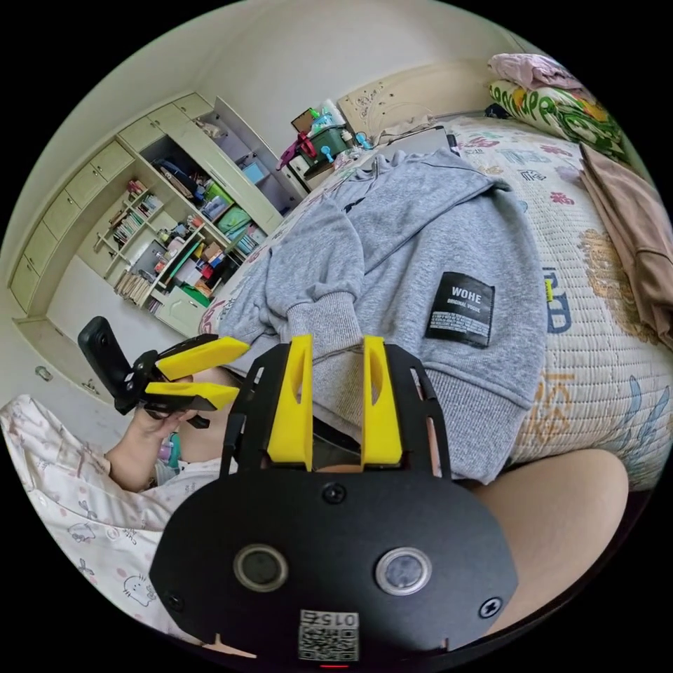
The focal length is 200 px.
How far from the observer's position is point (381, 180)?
0.487 metres

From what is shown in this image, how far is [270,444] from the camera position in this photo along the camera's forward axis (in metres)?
0.064

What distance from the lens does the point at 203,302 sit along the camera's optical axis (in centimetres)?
236.0

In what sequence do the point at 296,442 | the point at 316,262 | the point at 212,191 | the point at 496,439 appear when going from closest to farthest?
the point at 296,442 < the point at 496,439 < the point at 316,262 < the point at 212,191

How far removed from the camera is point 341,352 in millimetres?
225

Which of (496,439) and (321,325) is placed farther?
(321,325)

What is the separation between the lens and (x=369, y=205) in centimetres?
39.4

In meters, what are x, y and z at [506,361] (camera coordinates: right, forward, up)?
(0.141, 0.130, -0.015)

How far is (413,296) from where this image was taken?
0.206 metres

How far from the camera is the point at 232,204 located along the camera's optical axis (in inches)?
85.74

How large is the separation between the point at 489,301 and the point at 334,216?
417 mm

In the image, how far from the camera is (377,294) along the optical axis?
0.250m

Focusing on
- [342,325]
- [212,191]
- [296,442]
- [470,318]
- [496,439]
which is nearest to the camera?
[296,442]

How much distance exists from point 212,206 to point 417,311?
311.2 cm

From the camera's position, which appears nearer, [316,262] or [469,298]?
[469,298]

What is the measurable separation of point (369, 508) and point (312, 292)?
11.04 inches

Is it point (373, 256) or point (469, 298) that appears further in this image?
point (373, 256)

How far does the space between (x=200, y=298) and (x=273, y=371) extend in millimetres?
2982

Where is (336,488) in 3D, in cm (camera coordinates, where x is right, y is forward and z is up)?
(0.0, 4.7, -4.0)

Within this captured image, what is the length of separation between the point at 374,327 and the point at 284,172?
292.4 cm

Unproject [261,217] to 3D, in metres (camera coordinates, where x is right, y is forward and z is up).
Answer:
(-1.138, 2.519, 1.894)

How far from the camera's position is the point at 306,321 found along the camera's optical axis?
25.5 cm
